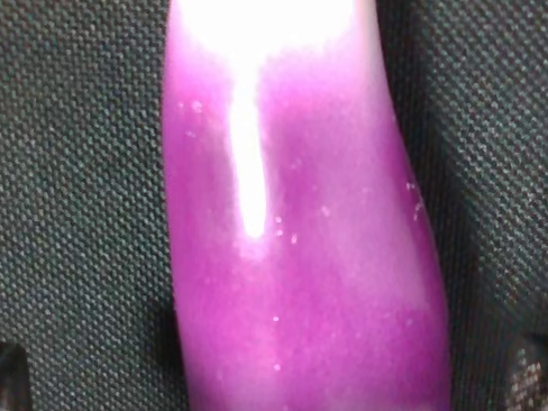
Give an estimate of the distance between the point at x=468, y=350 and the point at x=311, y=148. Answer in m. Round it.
~0.08 m

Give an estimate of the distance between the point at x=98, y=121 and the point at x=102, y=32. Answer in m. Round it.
~0.02 m

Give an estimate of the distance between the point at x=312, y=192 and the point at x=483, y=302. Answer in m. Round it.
~0.07 m

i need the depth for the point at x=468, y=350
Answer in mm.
Roughly 166 mm.

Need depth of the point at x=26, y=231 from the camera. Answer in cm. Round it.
15 cm.

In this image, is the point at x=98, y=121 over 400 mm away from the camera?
No.

